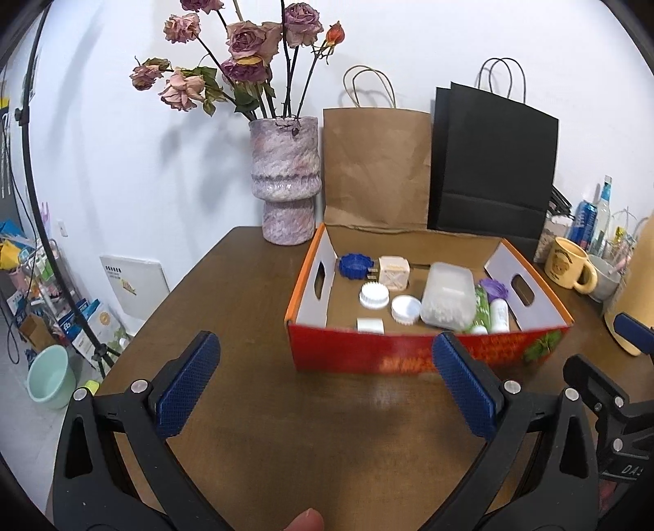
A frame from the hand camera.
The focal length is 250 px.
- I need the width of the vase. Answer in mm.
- Around 121 millimetres, I'd say.
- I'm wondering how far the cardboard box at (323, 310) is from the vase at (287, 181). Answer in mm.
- It's about 226 millimetres.
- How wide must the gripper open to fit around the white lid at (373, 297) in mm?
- About 39 millimetres.
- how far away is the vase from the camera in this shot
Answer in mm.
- Close to 403 millimetres.
